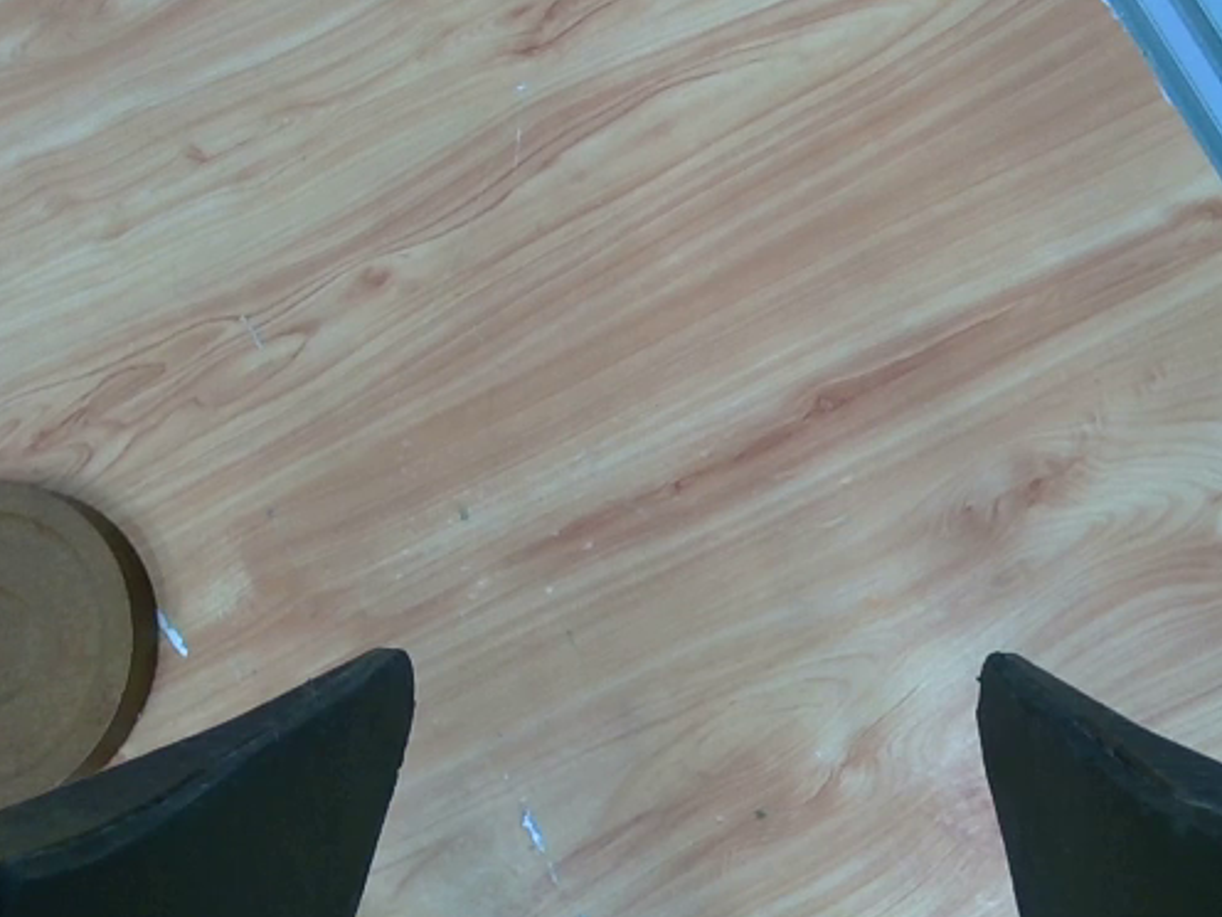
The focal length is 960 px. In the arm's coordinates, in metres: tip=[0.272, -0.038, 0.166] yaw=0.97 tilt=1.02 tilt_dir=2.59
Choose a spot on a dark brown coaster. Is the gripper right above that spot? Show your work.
Dark brown coaster: at (52, 595)
Spot straight below the gripper: (749, 690)
Error right in the image ≈ -0.231 m
Error up in the image ≈ 0.031 m
Image right, in the arm's axes = (cos(yaw), sin(yaw)) = (cos(0.97), sin(0.97)) = (0.565, 0.825)
Image up, in the arm's axes = (-sin(yaw), cos(yaw)) = (-0.825, 0.565)
Move = error right · image right + error up · image up = -0.231 · (0.565, 0.825) + 0.031 · (-0.825, 0.565) = (-0.156, -0.173) m
New position = tip + move = (0.272, -0.038) + (-0.156, -0.173) = (0.116, -0.211) m
Length of the move = √((-0.156)² + (-0.173)²) = 0.233 m
Lined up (within 0.02 m)? 0.233 ≥ 0.02, so no
